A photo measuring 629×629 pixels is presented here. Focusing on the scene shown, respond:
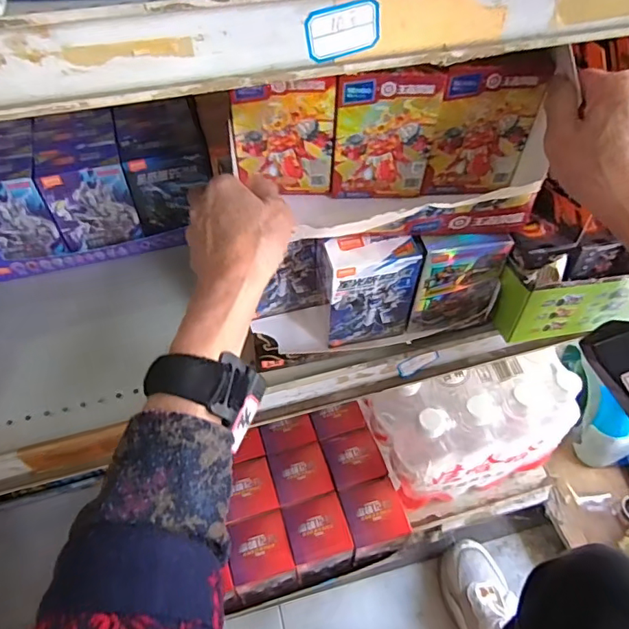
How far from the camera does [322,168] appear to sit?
0.399 meters

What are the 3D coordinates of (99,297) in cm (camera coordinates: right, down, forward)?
(-21.4, -1.7, 50.5)

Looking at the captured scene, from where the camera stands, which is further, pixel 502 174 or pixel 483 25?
pixel 502 174

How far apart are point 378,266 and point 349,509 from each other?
36.2cm

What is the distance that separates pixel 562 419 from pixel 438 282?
38.1cm

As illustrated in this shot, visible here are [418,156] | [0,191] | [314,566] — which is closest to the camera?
[418,156]

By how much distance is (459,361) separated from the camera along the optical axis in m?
0.483

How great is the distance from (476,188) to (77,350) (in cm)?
38.2

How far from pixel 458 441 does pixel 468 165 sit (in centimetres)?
35.7

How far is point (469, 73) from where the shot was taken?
0.346 m

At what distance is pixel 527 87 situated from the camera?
35.6 centimetres

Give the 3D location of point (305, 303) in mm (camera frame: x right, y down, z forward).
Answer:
(-9, -11, 481)

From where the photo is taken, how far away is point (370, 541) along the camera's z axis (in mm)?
606

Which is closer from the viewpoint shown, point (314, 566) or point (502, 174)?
point (502, 174)

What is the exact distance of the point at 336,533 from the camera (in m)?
0.604

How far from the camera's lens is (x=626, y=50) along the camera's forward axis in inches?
18.40

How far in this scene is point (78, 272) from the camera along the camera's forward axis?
0.523 m

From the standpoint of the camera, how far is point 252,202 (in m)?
0.322

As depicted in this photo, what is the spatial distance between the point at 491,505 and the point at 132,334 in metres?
0.592

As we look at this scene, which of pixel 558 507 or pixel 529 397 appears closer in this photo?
pixel 529 397

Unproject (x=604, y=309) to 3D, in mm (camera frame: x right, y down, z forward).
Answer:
(247, -4, 432)

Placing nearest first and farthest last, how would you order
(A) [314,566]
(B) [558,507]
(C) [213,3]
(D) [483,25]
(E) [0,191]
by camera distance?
(C) [213,3] < (D) [483,25] < (E) [0,191] < (A) [314,566] < (B) [558,507]

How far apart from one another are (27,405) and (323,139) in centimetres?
32.8
